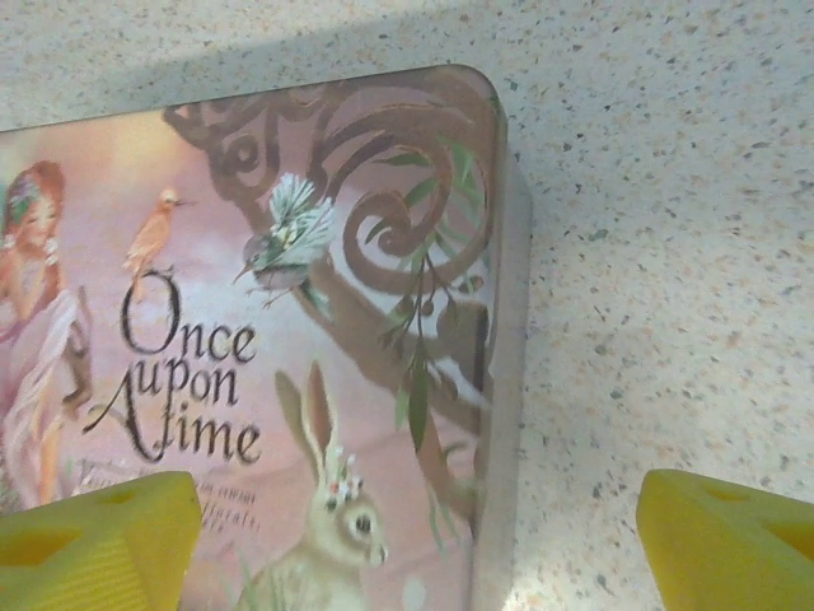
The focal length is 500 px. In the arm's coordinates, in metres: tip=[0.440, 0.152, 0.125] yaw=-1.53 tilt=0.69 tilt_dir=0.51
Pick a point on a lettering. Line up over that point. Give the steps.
Lettering: at (177, 382)
Going straight down, the gripper lands at: (455, 471)
Gap right in the image ≈ -0.088 m
Gap up in the image ≈ 0.021 m
Image right, in the arm's axes = (cos(yaw), sin(yaw)) = (cos(-1.53), sin(-1.53)) = (0.041, -0.999)
Image up, in the arm's axes = (-sin(yaw), cos(yaw)) = (0.999, 0.041)
Move = gap right * image right + gap up * image up = -0.088 * (0.041, -0.999) + 0.021 * (0.999, 0.041) = (0.017, 0.089) m
Target = tip + move = (0.440, 0.152) + (0.017, 0.089) = (0.457, 0.241) m
Length of the move = sqrt(0.017^2 + 0.089^2) = 0.091 m
Already lined up (within 0.02 m)? 0.091 >= 0.02, so no
